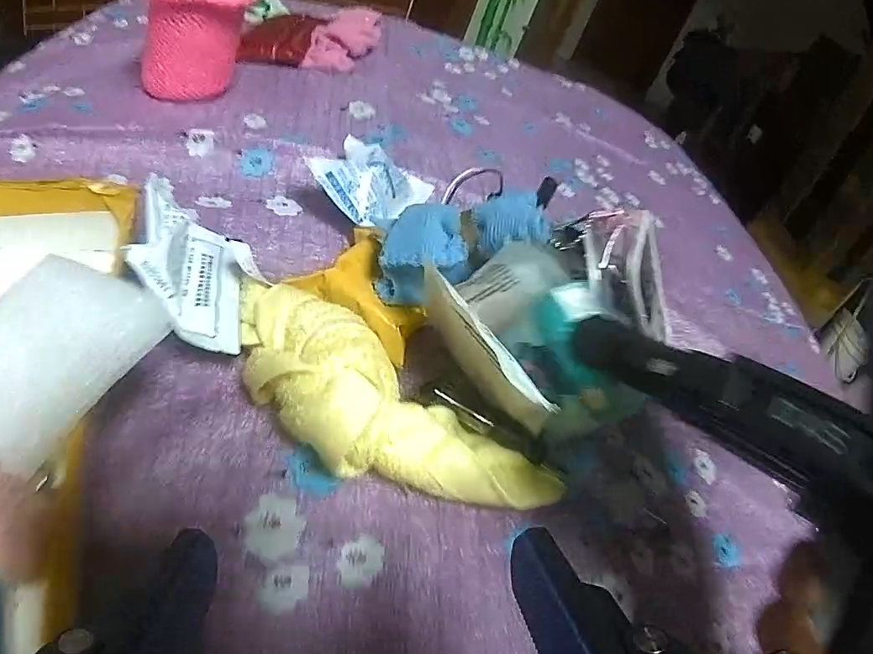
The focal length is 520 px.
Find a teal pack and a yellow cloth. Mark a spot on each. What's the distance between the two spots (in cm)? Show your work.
Teal pack: at (566, 353), depth: about 17.4 cm
Yellow cloth: at (364, 403), depth: about 18.2 cm
Difference in the image plane: about 7.4 cm
Depth difference = 18.2 - 17.4 = 0.8 cm
Straight-line distance = sqrt(difference in the image plane^2 + depth difference^2) = sqrt(7.4^2 + 0.8^2) = 7.4 cm
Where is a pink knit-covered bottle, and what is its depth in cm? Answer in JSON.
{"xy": [191, 9], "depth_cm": 27.6}
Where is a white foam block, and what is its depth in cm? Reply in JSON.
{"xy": [45, 353], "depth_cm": 12.6}
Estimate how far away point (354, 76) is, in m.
0.431
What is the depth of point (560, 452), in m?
0.235
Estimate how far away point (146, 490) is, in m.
0.180
